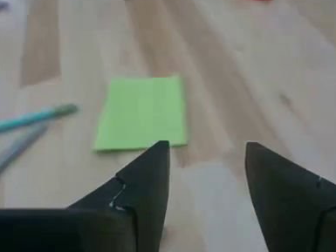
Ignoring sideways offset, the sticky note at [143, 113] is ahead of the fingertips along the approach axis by 5 inches.
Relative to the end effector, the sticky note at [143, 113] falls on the left.
